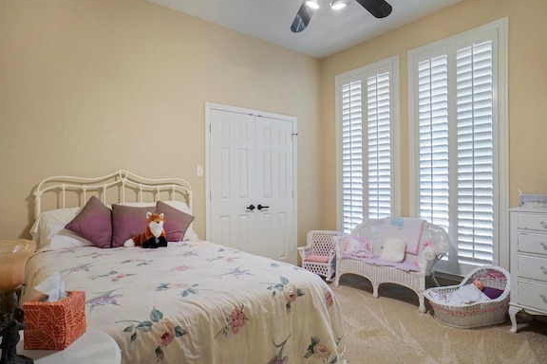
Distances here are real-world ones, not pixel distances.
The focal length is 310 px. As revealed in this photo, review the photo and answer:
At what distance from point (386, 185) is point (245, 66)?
231cm

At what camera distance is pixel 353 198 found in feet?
13.9

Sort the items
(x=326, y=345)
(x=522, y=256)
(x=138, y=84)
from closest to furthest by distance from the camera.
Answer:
1. (x=326, y=345)
2. (x=522, y=256)
3. (x=138, y=84)

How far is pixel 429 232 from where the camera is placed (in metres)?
3.31

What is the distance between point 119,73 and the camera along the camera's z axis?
2999mm

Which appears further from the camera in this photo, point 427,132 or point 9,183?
point 427,132

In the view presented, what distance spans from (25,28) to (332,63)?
3.60 meters

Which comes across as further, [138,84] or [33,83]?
[138,84]

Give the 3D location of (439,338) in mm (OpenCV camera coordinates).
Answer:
(1285, 1222, 2392)

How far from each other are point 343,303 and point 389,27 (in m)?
3.25

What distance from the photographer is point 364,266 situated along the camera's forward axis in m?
3.38

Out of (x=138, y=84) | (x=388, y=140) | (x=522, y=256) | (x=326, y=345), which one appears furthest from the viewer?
(x=388, y=140)

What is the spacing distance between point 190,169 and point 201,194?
1.04 ft

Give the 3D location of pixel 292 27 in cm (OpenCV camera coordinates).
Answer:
(16, -133, 266)

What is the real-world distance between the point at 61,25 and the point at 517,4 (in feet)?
13.5

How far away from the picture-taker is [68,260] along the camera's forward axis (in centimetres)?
199

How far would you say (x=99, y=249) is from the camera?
2349mm

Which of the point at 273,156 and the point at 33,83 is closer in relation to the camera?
the point at 33,83

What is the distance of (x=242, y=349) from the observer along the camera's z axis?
142cm

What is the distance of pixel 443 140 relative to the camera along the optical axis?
11.0 feet

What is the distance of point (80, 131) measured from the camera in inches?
109

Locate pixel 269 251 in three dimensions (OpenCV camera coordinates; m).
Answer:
(-0.06, 0.93, 4.08)

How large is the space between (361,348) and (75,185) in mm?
2748
